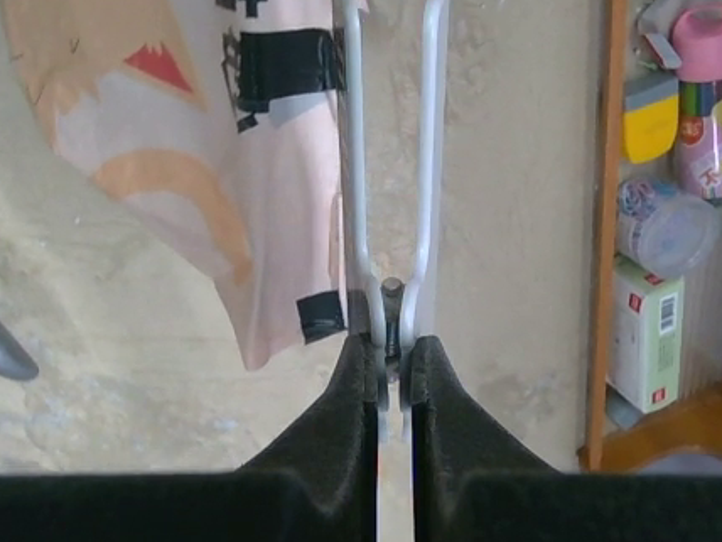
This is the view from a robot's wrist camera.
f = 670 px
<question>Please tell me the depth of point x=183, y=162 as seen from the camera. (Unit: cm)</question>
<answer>Around 21.9 cm</answer>
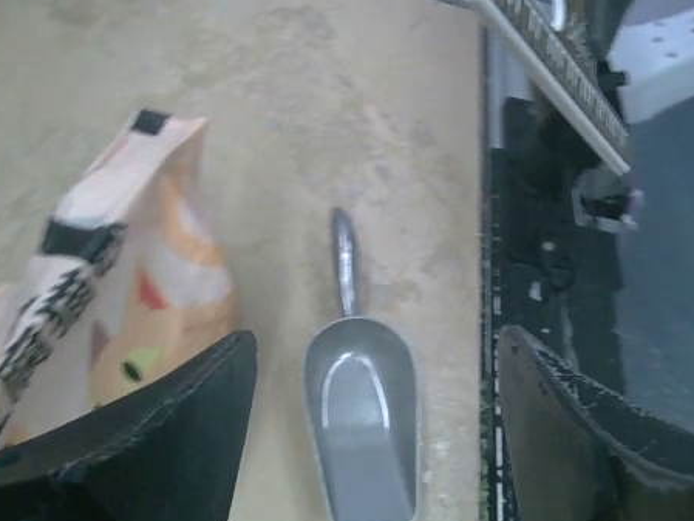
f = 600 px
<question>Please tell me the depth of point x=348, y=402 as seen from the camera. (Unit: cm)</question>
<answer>Around 43.8 cm</answer>
